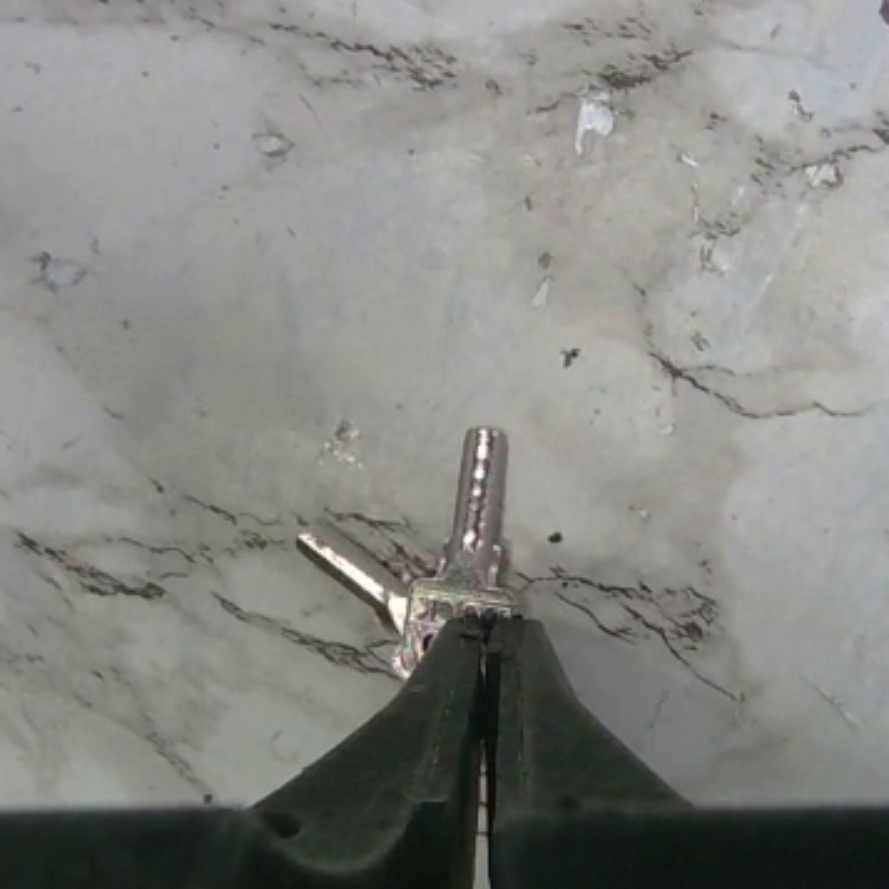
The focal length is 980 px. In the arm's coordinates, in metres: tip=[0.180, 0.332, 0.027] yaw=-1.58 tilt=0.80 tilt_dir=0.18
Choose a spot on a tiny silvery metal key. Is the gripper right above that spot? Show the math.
Tiny silvery metal key: at (469, 578)
Where the gripper would land: (521, 628)
Error right in the picture ≈ -0.007 m
Error up in the picture ≈ 0.009 m
Picture right, in the arm's axes = (cos(yaw), sin(yaw)) = (cos(-1.58), sin(-1.58)) = (-0.009, -1.000)
Picture up, in the arm's axes = (-sin(yaw), cos(yaw)) = (1.000, -0.009)
Move = error right × picture right + error up × picture up = -0.007 × (-0.009, -1.000) + 0.009 × (1.000, -0.009) = (0.009, 0.007) m
Target = tip + move = (0.180, 0.332) + (0.009, 0.007) = (0.189, 0.339) m
Length of the move = √(0.009² + 0.007²) = 0.011 m
Lined up (within 0.02 m)? 0.011 < 0.02, so yes
